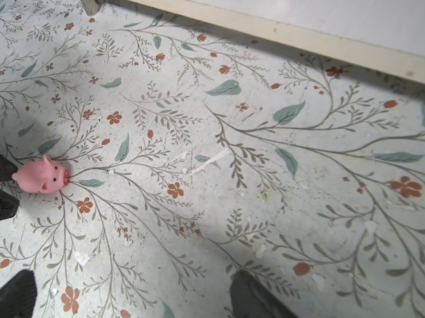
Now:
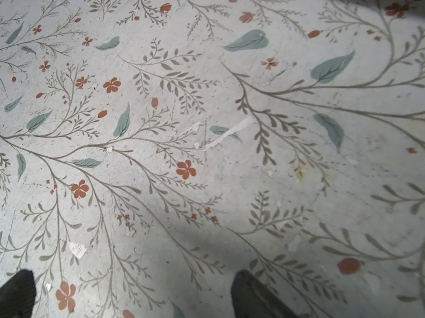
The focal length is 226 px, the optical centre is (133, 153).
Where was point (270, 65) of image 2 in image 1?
[242, 108]
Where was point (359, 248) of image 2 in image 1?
[309, 255]
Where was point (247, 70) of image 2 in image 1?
[224, 111]
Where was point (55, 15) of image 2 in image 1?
[66, 56]
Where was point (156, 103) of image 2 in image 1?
[151, 134]
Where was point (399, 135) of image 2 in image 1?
[337, 167]
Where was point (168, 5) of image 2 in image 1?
[162, 55]
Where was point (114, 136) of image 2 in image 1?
[115, 161]
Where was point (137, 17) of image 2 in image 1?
[137, 63]
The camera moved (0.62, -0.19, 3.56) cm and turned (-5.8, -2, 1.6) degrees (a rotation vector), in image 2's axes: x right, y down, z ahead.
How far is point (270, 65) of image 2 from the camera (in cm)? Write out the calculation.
Match in image 1: (242, 108)
Lens distortion: small, but non-square pixels can throw off triangulation
Depth ≈ 17.4 cm
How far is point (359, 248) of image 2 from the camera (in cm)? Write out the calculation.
Match in image 1: (309, 255)
Lens distortion: small, but non-square pixels can throw off triangulation
Depth ≈ 12.4 cm
